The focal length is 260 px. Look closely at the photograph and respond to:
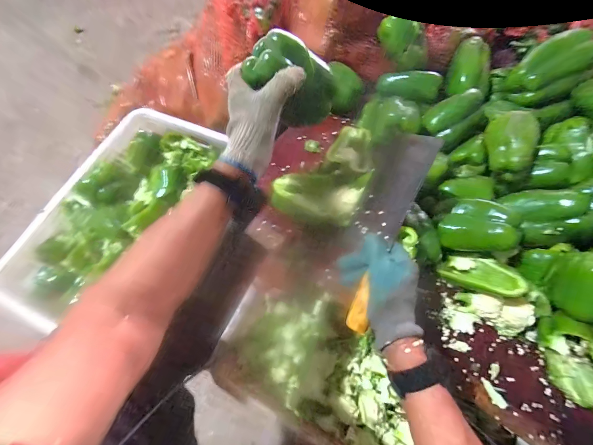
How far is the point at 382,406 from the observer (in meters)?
0.44

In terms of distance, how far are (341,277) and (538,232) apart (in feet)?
0.92

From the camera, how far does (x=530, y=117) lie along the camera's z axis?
37.3 centimetres

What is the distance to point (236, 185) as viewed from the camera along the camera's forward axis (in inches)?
12.42

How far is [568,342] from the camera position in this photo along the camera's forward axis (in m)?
0.34

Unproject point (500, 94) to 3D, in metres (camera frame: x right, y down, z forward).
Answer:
(0.372, -0.235, 0.480)

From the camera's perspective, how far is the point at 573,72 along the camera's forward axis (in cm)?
42.3

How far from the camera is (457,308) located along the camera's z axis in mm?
394

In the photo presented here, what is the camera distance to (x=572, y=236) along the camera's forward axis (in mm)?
354

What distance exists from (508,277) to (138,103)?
1.00 m

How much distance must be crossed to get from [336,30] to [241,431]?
91.5 cm

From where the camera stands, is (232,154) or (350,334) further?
(350,334)

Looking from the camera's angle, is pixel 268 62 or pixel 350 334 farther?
pixel 350 334

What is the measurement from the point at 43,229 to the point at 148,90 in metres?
0.49

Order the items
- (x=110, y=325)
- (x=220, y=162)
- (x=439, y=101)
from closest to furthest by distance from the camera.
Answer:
(x=110, y=325) < (x=220, y=162) < (x=439, y=101)

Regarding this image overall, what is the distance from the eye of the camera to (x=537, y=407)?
0.35 meters

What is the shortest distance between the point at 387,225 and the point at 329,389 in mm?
335

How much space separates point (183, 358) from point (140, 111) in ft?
2.07

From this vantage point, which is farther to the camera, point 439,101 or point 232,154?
point 439,101

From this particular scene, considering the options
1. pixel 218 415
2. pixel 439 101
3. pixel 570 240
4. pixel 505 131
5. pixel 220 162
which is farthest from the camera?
pixel 218 415

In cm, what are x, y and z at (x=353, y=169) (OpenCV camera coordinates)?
(9.3, -8.6, 42.7)

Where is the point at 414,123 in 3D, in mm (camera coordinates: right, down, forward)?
(205, -172, 457)

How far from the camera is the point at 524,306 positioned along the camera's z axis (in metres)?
0.36
